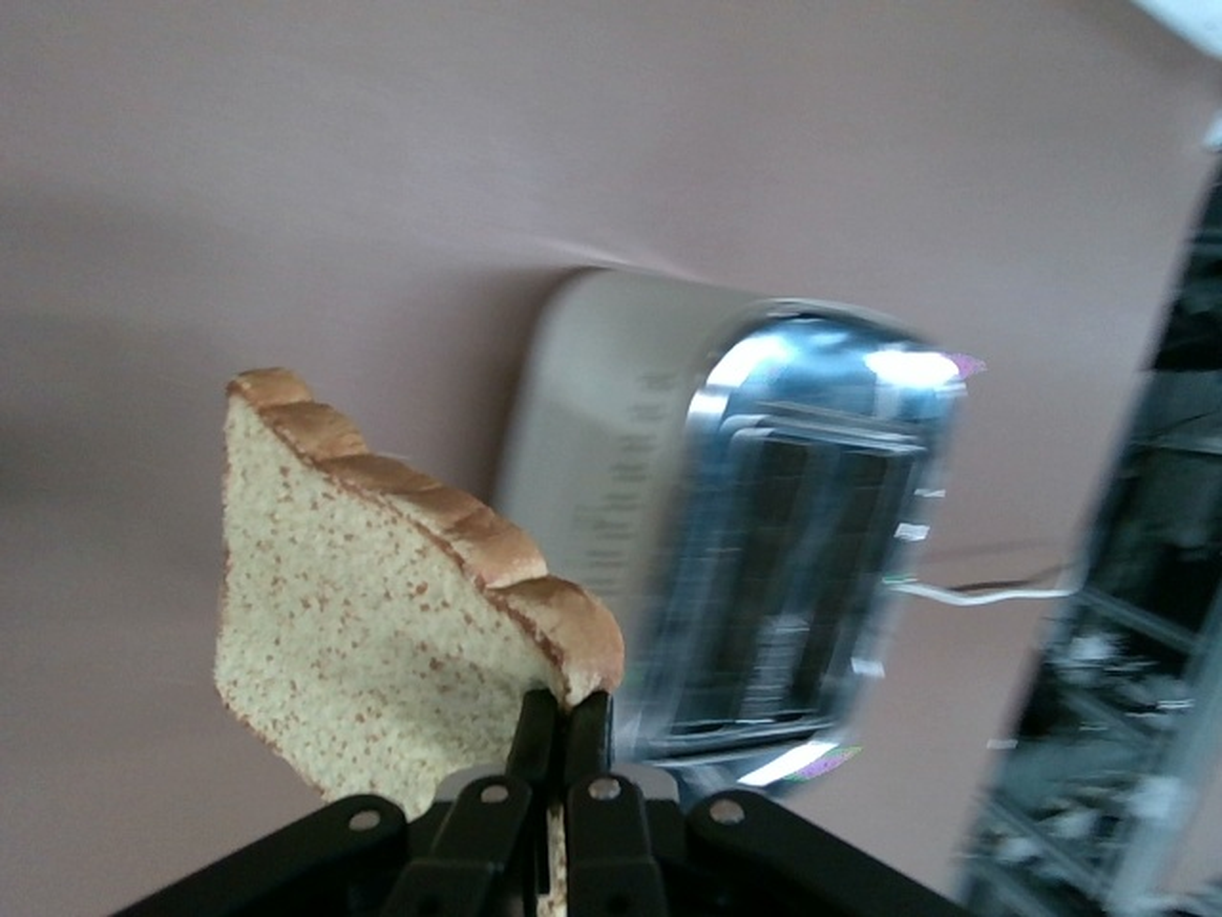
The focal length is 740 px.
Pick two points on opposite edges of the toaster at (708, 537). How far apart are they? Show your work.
True size ≈ 22.0 cm
Edge pixels: (497, 486), (887, 580)
Apparent size = √((887 - 497)² + (580 - 486)²) = 401 px
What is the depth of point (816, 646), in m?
0.355
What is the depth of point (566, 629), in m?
0.150
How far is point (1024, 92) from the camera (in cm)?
54.5
